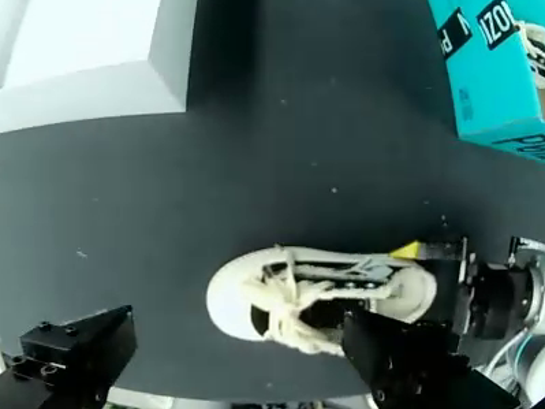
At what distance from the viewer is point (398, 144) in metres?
0.341

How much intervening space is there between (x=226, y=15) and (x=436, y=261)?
0.431 m

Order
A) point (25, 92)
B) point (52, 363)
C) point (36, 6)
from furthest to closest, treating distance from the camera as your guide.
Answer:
point (36, 6), point (25, 92), point (52, 363)

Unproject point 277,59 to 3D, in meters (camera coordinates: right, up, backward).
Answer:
(0.011, 0.178, -0.325)

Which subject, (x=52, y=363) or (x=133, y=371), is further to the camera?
(x=133, y=371)

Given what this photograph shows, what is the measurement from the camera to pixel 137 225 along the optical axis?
1.021 feet

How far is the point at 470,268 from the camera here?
27.9 cm

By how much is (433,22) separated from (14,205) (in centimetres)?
70.2

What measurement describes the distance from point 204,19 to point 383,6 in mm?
265

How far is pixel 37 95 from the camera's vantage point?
0.190 metres

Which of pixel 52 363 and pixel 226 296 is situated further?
pixel 226 296

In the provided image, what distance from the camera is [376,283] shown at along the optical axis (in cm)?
25.9

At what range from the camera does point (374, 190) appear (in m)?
0.339

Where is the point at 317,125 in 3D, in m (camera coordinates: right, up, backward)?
(0.055, 0.093, -0.331)

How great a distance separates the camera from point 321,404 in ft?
3.117

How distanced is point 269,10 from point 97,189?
12.67 inches

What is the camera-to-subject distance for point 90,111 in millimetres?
269

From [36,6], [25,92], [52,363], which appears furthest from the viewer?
[36,6]

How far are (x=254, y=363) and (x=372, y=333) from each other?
299mm

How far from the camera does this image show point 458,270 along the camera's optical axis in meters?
0.354

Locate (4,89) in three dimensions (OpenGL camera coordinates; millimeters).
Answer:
(-235, 108, -159)

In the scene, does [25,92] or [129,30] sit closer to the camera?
[25,92]

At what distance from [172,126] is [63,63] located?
0.682 feet
